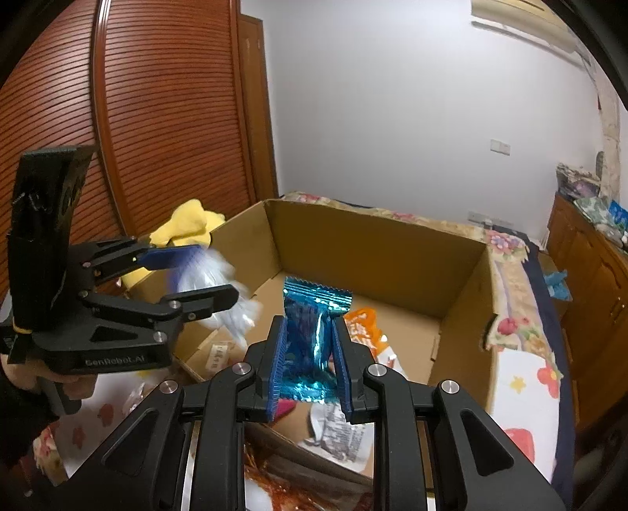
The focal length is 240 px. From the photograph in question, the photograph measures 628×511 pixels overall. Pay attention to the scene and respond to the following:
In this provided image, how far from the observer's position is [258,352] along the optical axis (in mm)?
90

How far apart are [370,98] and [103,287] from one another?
1.988 metres

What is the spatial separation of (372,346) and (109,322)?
0.245 m

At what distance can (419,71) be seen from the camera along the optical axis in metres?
1.198

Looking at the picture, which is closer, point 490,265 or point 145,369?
point 145,369

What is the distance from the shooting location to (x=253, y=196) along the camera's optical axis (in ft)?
4.123

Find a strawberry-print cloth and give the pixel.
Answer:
(526, 377)

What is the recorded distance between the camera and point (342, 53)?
1.345 m

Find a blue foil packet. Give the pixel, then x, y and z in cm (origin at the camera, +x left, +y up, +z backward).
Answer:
(310, 334), at (-0.1, -3.4, -10.8)

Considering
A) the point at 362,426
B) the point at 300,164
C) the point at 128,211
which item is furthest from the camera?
the point at 300,164

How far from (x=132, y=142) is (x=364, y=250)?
0.846 m

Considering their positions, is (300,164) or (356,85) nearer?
(356,85)

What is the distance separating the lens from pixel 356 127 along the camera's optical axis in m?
1.679

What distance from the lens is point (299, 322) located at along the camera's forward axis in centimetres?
11.4

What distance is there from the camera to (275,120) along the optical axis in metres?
1.932

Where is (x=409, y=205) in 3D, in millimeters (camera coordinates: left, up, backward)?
(-837, 449, -1836)

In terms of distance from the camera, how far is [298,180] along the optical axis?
219.1cm

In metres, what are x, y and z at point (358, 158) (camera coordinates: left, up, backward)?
(-0.418, 0.828, -1.821)

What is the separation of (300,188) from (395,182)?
0.896 meters
